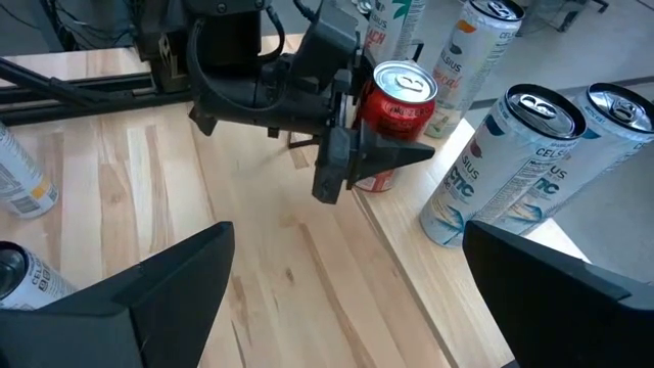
If you extend the line from the pale can located at [532, 128] through the lid located at [403, 80] beyond the lid located at [403, 80], does it keep heading left or right horizontally?
Answer:
Left
With the camera turning leftward, would whatever is at the centre of the current view leave the shot later or earlier than the pale can located at [532, 128]?
Answer:
Later
Suppose the picture were reflected as in a mirror. Where would the gripper sit relative to the lid located at [403, 80], right or left?
Answer:
Right
